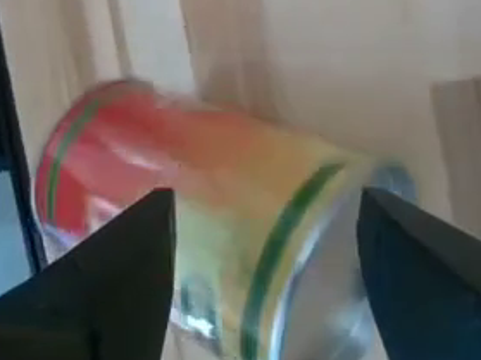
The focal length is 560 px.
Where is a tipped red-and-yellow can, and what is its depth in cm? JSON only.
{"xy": [209, 257], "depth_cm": 13.5}
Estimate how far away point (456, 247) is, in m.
0.078
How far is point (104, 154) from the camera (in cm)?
16.1
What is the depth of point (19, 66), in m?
0.309
